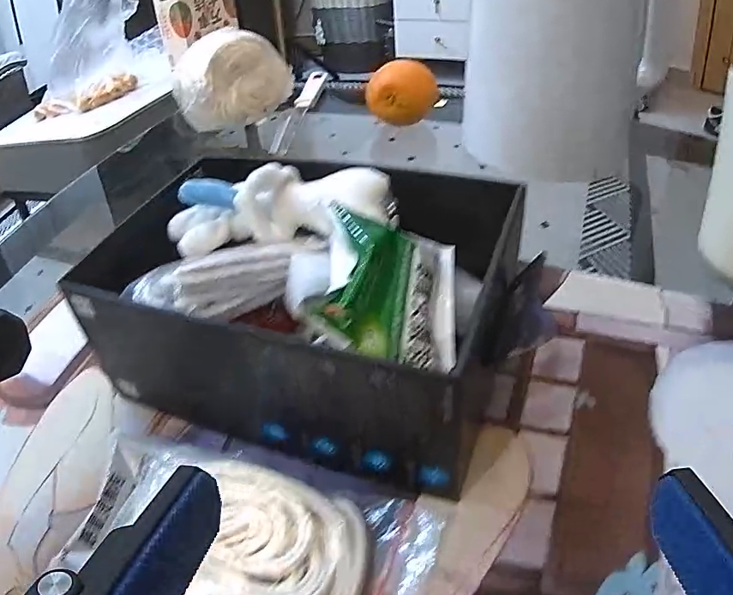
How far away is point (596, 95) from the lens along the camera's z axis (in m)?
0.339

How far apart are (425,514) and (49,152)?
113.2 centimetres

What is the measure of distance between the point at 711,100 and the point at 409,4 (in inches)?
52.77

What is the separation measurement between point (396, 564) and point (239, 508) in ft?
0.196

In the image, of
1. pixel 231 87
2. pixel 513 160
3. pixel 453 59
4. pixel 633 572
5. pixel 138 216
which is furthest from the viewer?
pixel 453 59

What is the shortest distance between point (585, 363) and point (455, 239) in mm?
86

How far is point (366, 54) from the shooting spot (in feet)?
6.609

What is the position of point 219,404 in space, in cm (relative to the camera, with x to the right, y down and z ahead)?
(-6.0, 4.2, 20.3)

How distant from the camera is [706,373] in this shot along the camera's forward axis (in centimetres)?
21.8

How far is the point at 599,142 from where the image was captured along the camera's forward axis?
0.364 m

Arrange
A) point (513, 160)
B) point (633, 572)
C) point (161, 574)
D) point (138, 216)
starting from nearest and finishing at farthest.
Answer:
point (161, 574), point (633, 572), point (138, 216), point (513, 160)

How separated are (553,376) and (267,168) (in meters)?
0.162

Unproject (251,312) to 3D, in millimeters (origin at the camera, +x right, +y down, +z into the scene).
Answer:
(-48, 6, 215)

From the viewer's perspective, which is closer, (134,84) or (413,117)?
(413,117)

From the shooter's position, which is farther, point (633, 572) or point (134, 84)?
point (134, 84)

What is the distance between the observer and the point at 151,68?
114.7 cm

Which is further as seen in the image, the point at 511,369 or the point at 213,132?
the point at 213,132

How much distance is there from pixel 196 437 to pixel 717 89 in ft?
8.222

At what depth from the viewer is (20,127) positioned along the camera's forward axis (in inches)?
43.02

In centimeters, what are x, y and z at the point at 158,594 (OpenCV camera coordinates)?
(-3.8, 5.1, 7.7)

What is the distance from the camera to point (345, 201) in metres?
0.228

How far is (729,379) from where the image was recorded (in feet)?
0.699

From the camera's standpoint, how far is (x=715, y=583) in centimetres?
6.5
